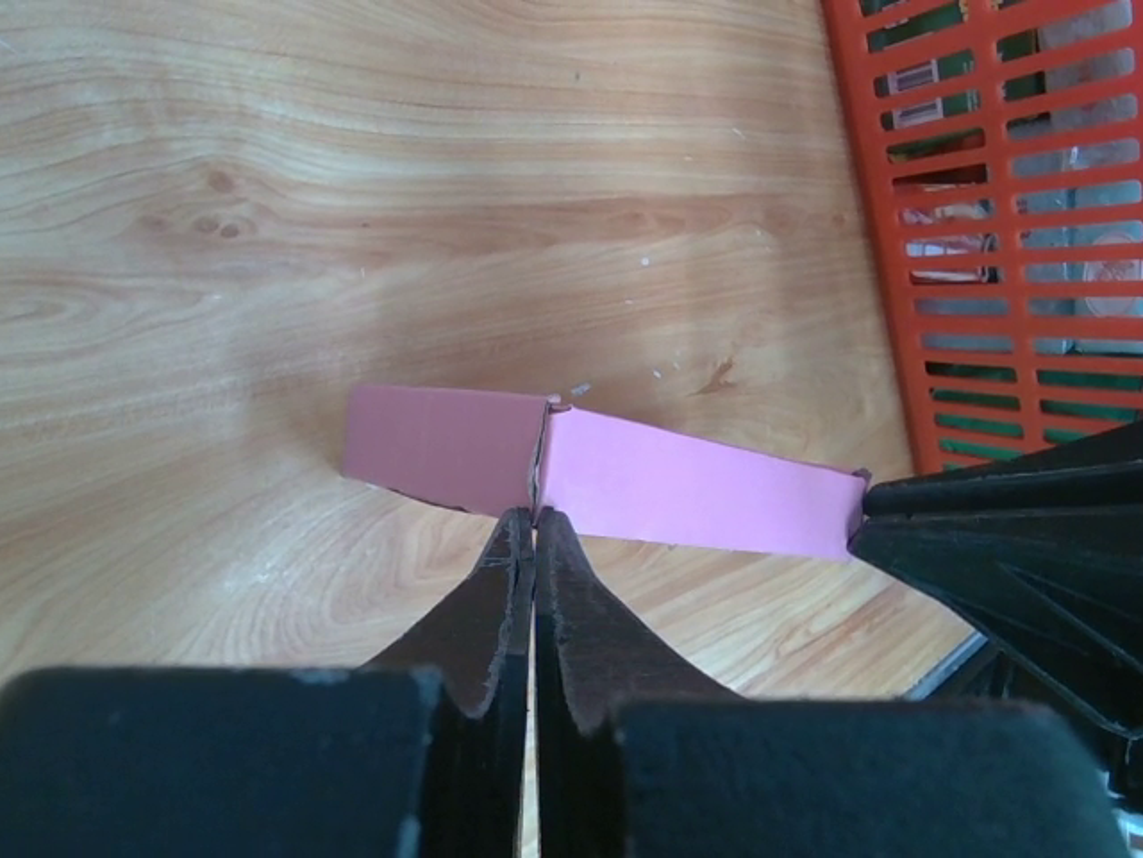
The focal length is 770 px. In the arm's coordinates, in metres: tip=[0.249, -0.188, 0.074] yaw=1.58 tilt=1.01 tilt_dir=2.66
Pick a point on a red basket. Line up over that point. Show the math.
Red basket: at (1063, 124)
Going straight down, the gripper lands at: (448, 507)
Gap right in the picture: about 0.237 m
Gap up in the picture: about 0.130 m
Picture right, in the arm's axes = (cos(yaw), sin(yaw)) = (cos(1.58), sin(1.58)) = (-0.009, 1.000)
Picture up, in the arm's axes = (-sin(yaw), cos(yaw)) = (-1.000, -0.009)
Move = gap right * picture right + gap up * picture up = 0.237 * (-0.009, 1.000) + 0.130 * (-1.000, -0.009) = (-0.132, 0.236) m
Target = tip + move = (0.249, -0.188) + (-0.132, 0.236) = (0.117, 0.048) m
Distance to move = sqrt((-0.132)^2 + 0.236^2) = 0.270 m
Lined up before the move (within 0.02 m)? 0.270 >= 0.02, so no
